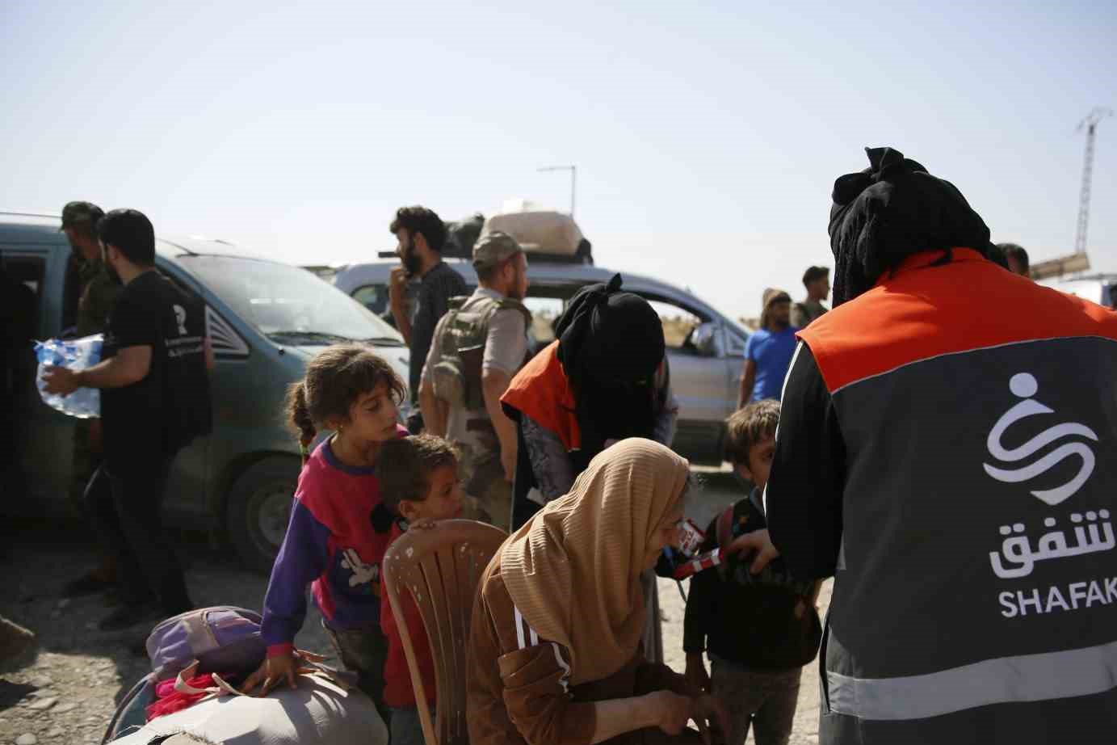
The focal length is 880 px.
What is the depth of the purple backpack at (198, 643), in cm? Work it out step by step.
Opposite edges: (145, 646), (264, 642)
Actual size ≈ 35.7 cm
Size in pixels = √((264 − 145)² + (646 − 642)²) = 119 px
Distance = focal length × actual size ÷ size in pixels = 880 × 35.7 ÷ 119 = 264.0 cm
